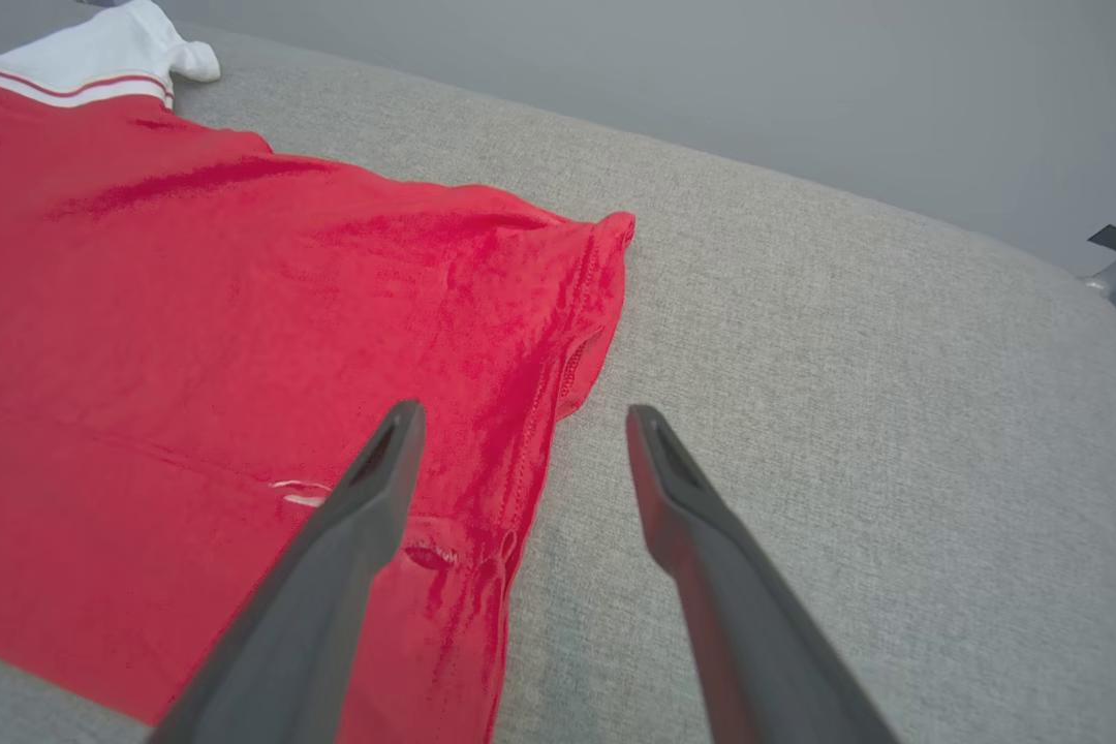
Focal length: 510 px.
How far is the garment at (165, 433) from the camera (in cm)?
21.4
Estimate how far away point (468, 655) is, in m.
0.158
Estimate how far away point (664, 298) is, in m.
0.240
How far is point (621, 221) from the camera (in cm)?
23.6
